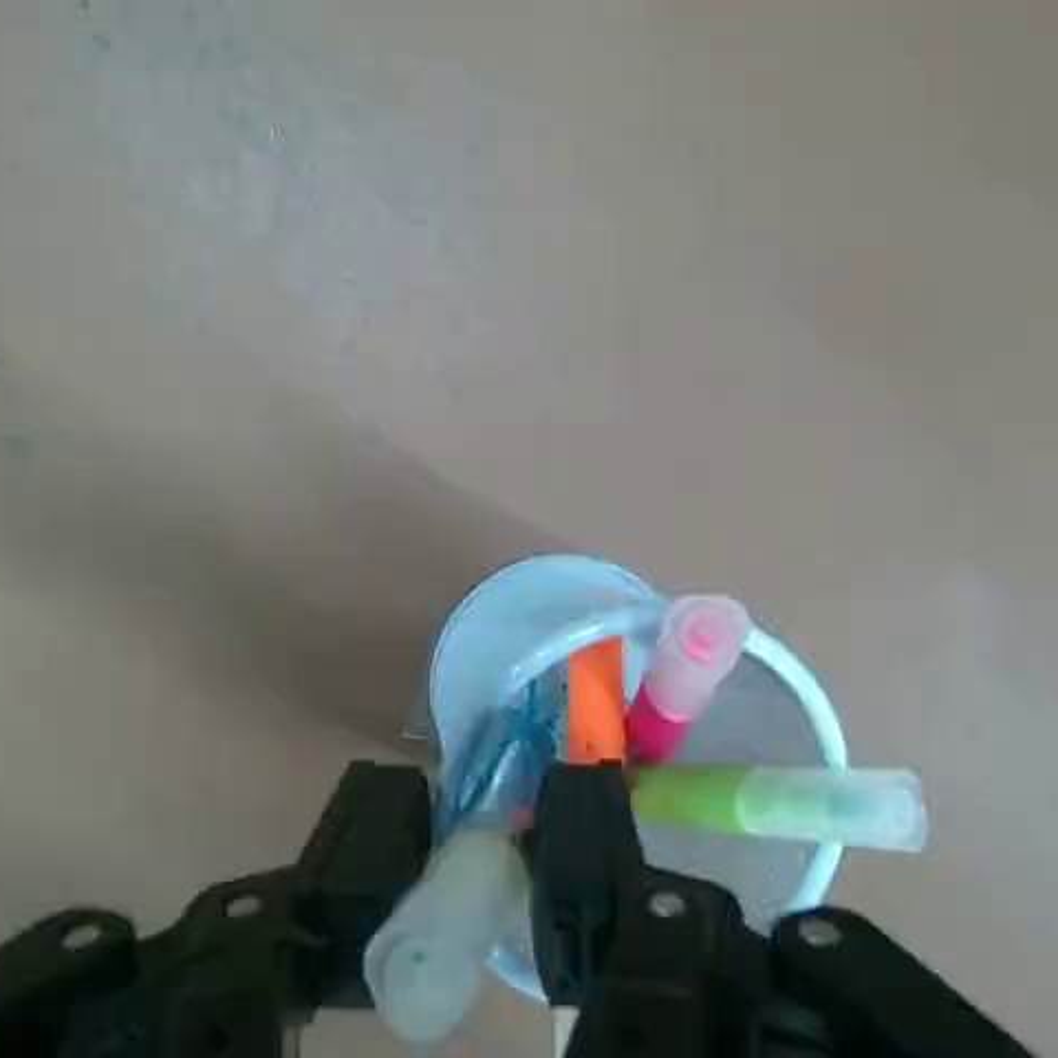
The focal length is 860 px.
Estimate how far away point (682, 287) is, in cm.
25.4
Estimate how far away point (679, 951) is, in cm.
9.3
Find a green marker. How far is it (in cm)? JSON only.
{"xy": [849, 805], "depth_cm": 16.1}
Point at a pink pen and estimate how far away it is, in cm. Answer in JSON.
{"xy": [702, 638], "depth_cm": 14.9}
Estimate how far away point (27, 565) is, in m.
0.233
